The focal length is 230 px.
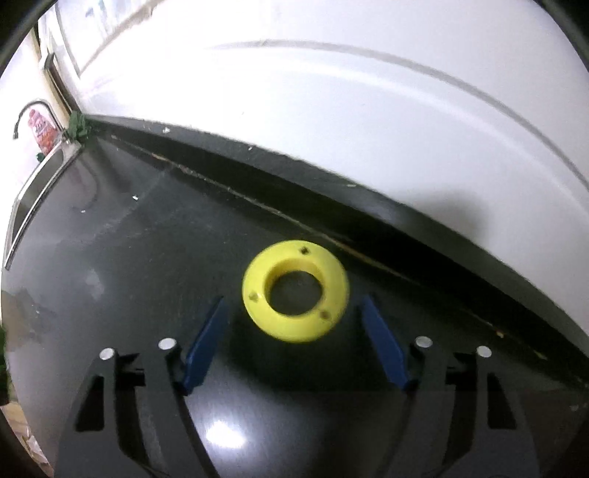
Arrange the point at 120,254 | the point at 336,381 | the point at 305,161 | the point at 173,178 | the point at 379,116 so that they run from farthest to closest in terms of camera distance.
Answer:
the point at 173,178, the point at 120,254, the point at 305,161, the point at 336,381, the point at 379,116

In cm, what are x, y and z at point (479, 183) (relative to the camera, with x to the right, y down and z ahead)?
(8.7, -2.8, 7.8)

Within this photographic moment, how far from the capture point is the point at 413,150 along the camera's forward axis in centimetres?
9.0

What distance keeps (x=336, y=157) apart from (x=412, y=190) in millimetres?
47

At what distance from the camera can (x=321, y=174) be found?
0.137m

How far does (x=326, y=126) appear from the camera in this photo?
0.109 m

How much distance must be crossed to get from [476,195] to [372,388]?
0.123 metres

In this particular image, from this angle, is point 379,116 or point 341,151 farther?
point 341,151

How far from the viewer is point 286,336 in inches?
4.33

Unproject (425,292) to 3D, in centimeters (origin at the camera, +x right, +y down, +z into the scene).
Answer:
(8.9, 3.5, 13.6)

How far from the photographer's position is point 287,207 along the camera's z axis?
0.538 feet

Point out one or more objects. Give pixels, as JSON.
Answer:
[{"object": "yellow ring", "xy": [295, 291]}, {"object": "pink bottle", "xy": [42, 129]}]

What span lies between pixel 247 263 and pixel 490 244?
162 millimetres

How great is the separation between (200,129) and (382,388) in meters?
0.246

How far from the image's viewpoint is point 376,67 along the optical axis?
0.218ft

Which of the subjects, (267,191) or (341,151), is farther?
(267,191)

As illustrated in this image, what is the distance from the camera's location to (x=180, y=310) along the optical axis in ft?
0.464

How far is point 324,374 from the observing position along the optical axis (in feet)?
0.386
